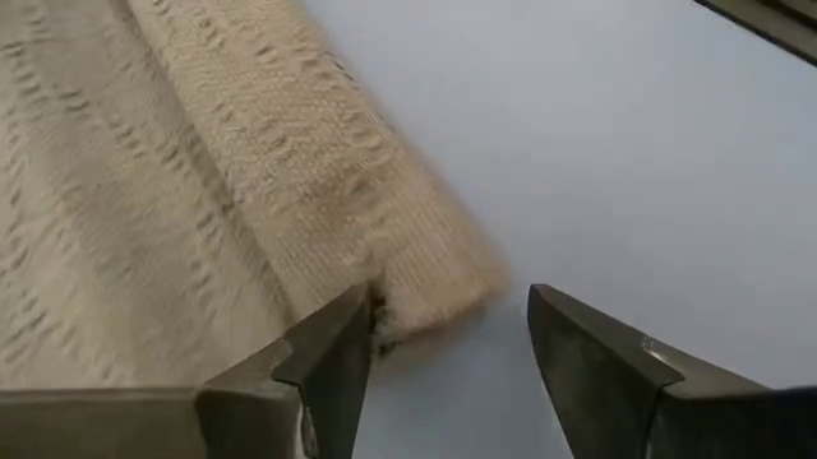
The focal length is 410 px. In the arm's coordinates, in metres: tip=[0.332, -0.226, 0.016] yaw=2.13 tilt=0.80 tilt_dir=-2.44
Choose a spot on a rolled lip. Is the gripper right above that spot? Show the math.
Rolled lip: pixel (421, 276)
Going straight down, the gripper lands at: (450, 305)
Offset right in the image: about -0.007 m
Offset up in the image: about 0.008 m
Image right, in the arm's axes = (cos(yaw), sin(yaw)) = (cos(2.13), sin(2.13)) = (-0.531, 0.848)
Image up, in the arm's axes = (-sin(yaw), cos(yaw)) = (-0.848, -0.531)
Move = offset right * image right + offset up * image up = -0.007 * (-0.531, 0.848) + 0.008 * (-0.848, -0.531) = (-0.003, -0.010) m
Target = tip + move = (0.332, -0.226) + (-0.003, -0.010) = (0.329, -0.236) m
Length of the move = sqrt((-0.003)^2 + (-0.010)^2) = 0.010 m
Lined up (within 0.02 m)? 0.010 < 0.02, so yes
